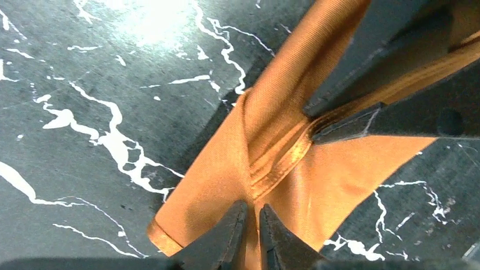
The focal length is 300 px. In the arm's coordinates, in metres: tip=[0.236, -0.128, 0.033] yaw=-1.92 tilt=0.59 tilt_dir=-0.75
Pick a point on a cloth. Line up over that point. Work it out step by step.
Cloth: at (260, 164)
Spot straight below the gripper: (241, 189)
Offset right in the image ≈ 0.007 m
Offset up in the image ≈ 0.019 m
Image right, in the arm's axes = (cos(yaw), sin(yaw)) = (cos(-1.92), sin(-1.92)) = (-0.342, -0.940)
Image up, in the arm's axes = (-sin(yaw), cos(yaw)) = (0.940, -0.342)
Move = offset right * image right + offset up * image up = 0.007 * (-0.342, -0.940) + 0.019 * (0.940, -0.342) = (0.015, -0.013) m
Goal = tip + move = (0.236, -0.128) + (0.015, -0.013) = (0.251, -0.141) m
Length of the move = sqrt(0.015^2 + (-0.013)^2) = 0.01985 m
Lined up before moving (within 0.02 m)? 0.01985 < 0.02, so yes
